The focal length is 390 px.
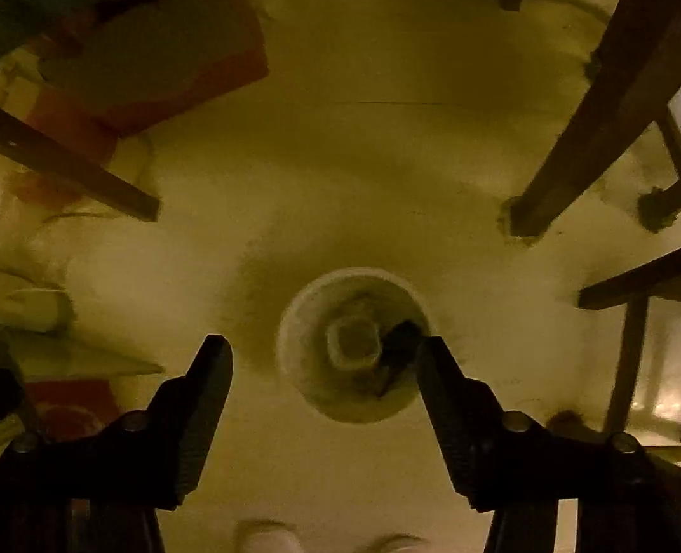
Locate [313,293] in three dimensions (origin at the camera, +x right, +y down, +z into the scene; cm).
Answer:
(-3.0, 1.9, 44.2)

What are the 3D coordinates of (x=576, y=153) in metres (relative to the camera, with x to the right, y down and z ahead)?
(0.220, -0.108, 0.300)

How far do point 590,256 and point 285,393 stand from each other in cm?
53.2

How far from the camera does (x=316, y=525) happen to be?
1.787 ft

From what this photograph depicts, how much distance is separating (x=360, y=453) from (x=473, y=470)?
0.537 metres

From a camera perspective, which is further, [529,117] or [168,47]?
[529,117]

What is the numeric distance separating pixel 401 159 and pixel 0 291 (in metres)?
0.758

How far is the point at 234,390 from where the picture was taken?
59.9 cm

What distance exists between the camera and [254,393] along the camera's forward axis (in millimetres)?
594

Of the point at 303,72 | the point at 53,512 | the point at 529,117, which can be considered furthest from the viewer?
the point at 303,72

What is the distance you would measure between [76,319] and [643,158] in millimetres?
1157

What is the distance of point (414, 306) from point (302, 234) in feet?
0.816

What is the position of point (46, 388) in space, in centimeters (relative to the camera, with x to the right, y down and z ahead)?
(-43.5, 17.8, 44.7)

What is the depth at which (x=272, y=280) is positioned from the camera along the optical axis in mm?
615

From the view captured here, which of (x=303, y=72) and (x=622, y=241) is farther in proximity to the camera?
(x=303, y=72)

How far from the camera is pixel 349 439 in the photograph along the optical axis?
1.837 feet

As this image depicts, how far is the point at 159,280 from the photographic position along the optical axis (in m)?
0.651

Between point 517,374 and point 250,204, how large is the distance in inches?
20.10

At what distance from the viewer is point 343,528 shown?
0.538 m

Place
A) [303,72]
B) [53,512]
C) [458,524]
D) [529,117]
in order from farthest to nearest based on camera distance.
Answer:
[303,72], [529,117], [458,524], [53,512]

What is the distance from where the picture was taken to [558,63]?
592 millimetres

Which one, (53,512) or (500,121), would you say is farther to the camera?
(500,121)

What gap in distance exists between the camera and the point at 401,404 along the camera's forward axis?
0.427 meters
